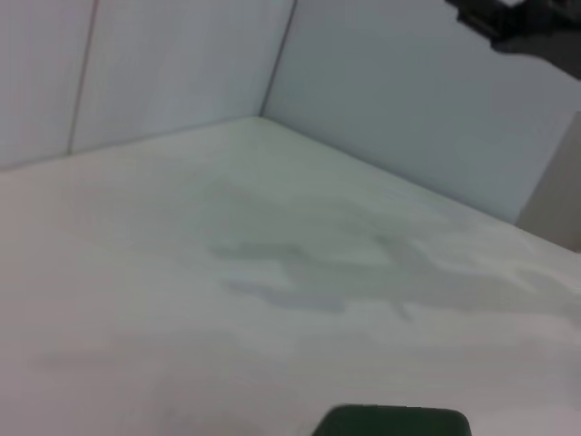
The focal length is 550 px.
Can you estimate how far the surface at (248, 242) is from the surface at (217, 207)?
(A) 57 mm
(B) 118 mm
A
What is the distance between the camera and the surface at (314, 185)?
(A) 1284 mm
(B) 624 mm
B
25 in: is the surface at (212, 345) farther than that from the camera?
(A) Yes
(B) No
B
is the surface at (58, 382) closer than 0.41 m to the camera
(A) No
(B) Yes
B
